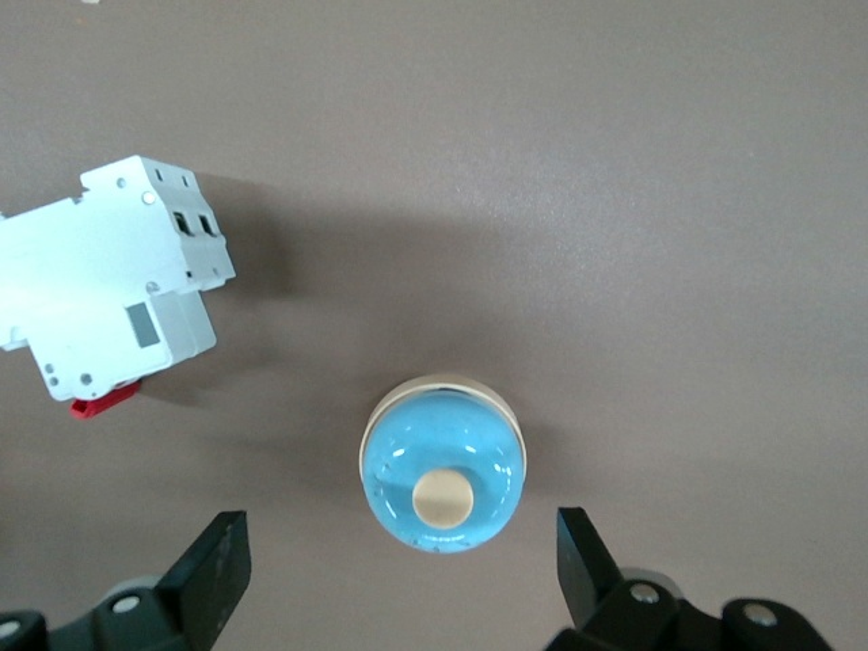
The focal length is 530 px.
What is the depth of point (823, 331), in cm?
20.0
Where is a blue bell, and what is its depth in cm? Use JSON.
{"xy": [441, 480], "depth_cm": 17.1}
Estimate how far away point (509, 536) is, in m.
0.216
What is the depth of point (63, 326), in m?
0.170
